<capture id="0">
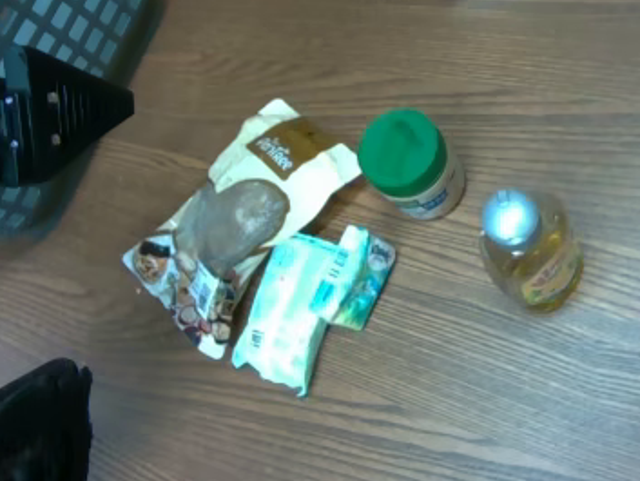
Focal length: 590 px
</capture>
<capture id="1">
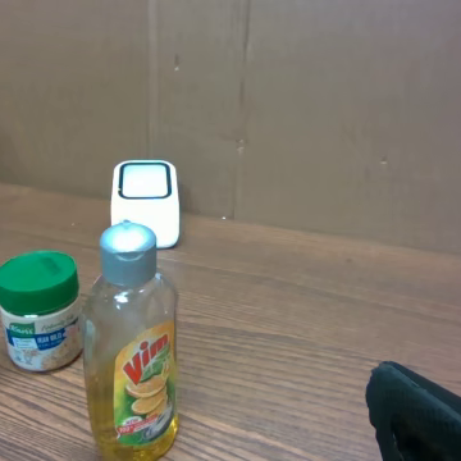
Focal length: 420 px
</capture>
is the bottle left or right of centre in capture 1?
Left.
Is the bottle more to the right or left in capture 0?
Right.
